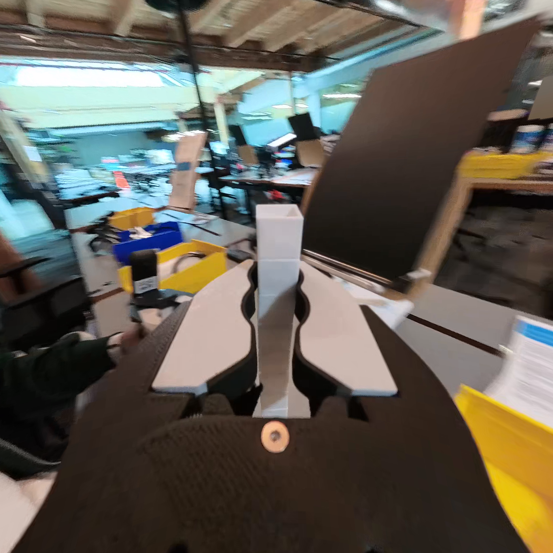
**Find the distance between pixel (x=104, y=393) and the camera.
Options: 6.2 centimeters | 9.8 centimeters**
6.2 centimeters

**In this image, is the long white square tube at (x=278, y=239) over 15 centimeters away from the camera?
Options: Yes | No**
No

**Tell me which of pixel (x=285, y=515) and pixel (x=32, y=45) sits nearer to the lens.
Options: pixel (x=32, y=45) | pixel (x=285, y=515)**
pixel (x=285, y=515)

